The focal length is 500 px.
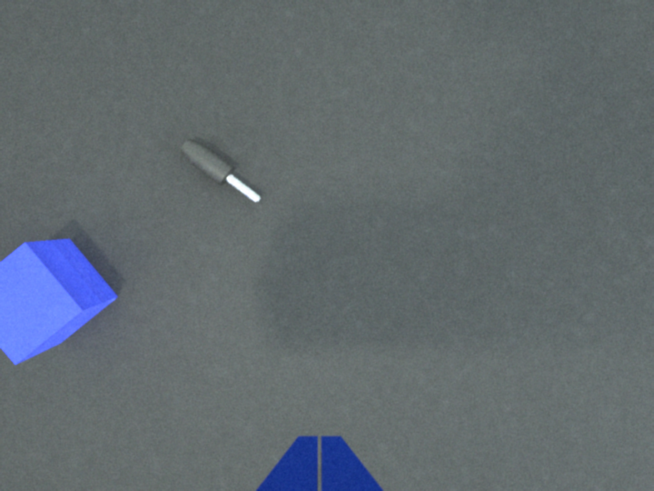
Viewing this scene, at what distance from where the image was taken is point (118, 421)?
240mm

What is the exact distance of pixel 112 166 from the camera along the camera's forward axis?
23.4 cm

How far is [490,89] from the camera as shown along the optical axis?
9.22 inches

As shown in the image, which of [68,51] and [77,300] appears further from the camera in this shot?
[68,51]

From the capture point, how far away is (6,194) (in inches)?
9.19

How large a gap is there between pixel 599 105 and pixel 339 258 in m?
0.144

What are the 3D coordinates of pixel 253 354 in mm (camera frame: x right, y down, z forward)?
(-35, 52, 239)

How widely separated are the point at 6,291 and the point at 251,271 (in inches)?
3.95

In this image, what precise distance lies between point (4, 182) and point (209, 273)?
0.104m

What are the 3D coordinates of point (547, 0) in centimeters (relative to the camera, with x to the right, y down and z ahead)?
(10.3, -11.5, 23.2)

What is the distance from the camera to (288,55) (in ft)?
0.761

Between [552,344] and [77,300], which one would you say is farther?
[552,344]

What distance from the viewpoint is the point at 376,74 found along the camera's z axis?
233 mm

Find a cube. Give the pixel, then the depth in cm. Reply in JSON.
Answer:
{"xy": [46, 296], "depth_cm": 20.1}

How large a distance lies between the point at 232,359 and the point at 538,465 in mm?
159

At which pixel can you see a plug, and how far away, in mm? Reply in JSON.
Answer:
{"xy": [215, 166], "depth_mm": 223}

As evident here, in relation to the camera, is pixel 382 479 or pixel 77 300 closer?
pixel 77 300

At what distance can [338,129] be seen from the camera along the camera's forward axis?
234 millimetres

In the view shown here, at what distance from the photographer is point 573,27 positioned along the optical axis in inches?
9.18
